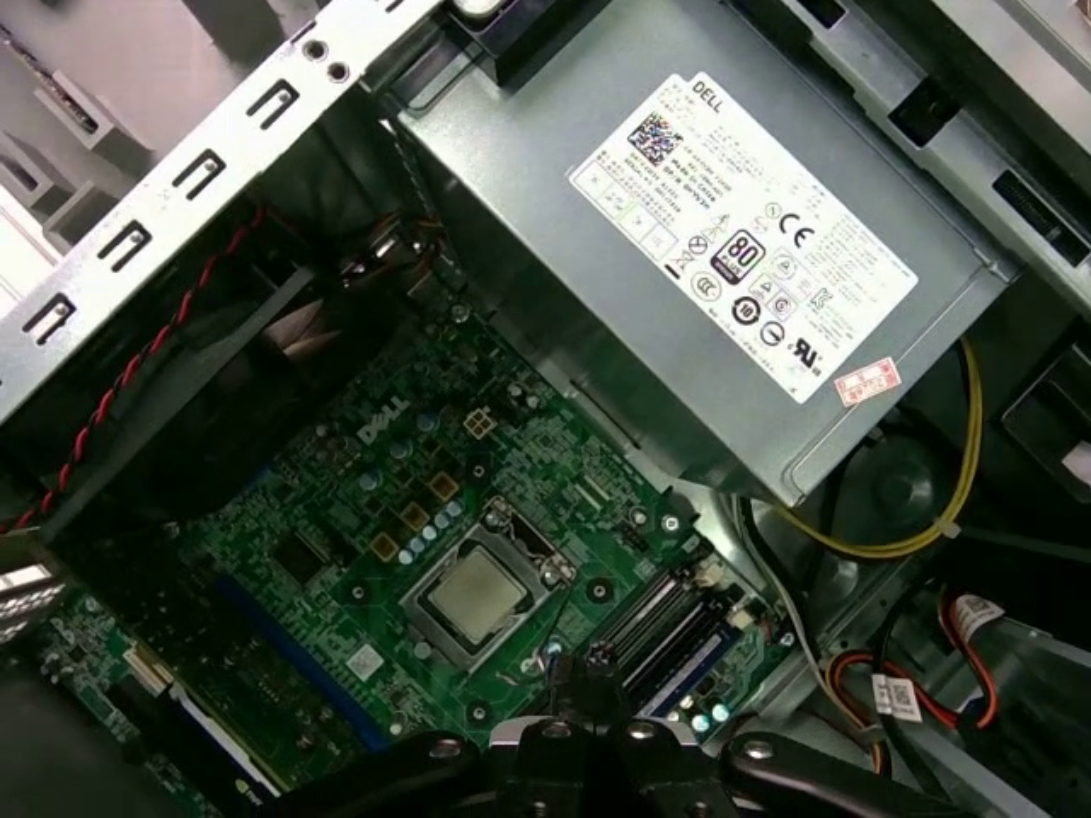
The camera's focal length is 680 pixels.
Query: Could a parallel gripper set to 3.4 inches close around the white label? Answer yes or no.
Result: yes
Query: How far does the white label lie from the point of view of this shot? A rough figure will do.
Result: 6 inches
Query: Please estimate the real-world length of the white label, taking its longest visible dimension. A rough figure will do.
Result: 3 inches
